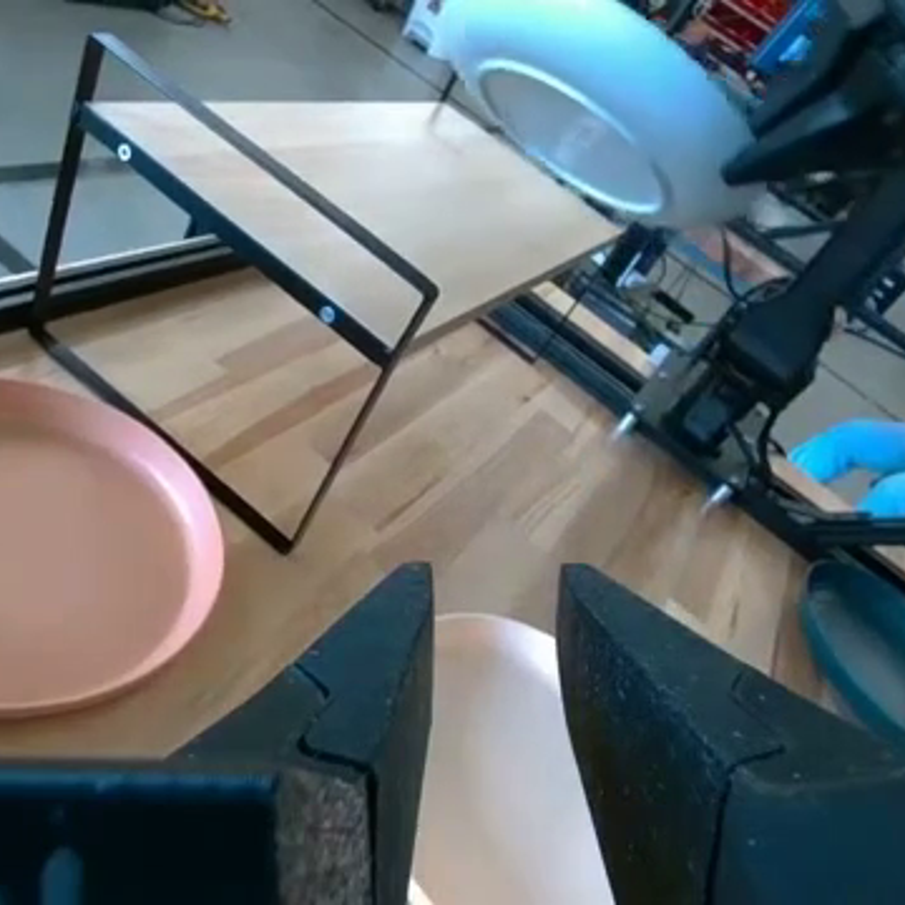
If the end effector should aim straight at the pale plate at 556,101, what in-plane move is needed in inches? Format: JSON Use signs: + is right and up. Answer: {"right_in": 2.0, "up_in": 3.3}
What distance separates the pale plate at 556,101 from the camera in inches? Format: JSON Answer: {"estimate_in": 15.6}
